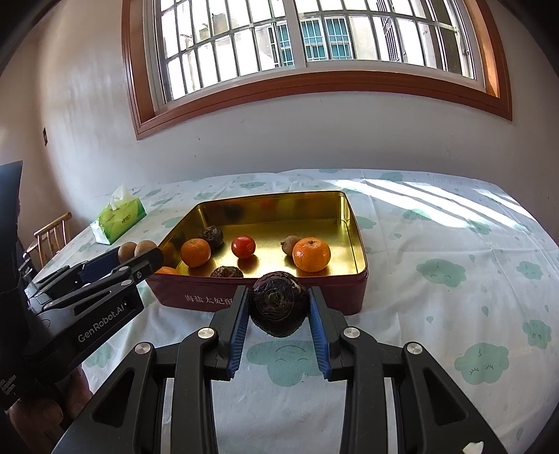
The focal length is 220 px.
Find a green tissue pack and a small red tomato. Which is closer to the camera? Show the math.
Green tissue pack: at (125, 210), depth ~ 41.3 cm
Small red tomato: at (243, 246), depth ~ 26.5 cm
Compare the depths: 26.5 < 41.3
Closer: small red tomato
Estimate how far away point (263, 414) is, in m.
0.118
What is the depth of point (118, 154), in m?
0.861
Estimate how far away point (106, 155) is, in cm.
89.4
